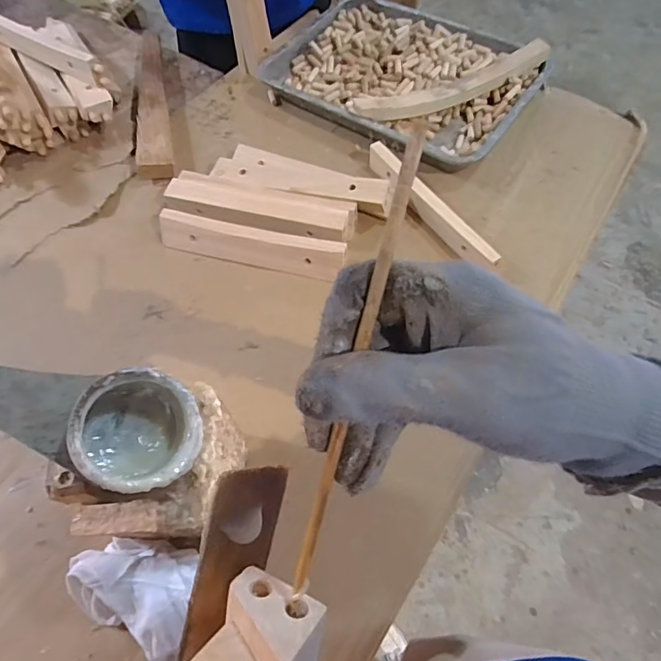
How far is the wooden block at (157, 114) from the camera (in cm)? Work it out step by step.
Edge pixels: (153, 34), (153, 179)
True size ≈ 23.4 cm
Apparent size = 179 − 34 = 145 px
Focal length ≈ 480 px
Depth = focal length × true size / apparent size = 480 × 23.4 / 145 = 77.5 cm
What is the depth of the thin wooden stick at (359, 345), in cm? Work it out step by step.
Edge pixels: (422, 117), (293, 600)
True size ≈ 18.0 cm
Apparent size = √((422 − 293)² + (600 − 117)²) = 500 px
Depth = focal length × true size / apparent size = 480 × 18.0 / 500 = 17.3 cm
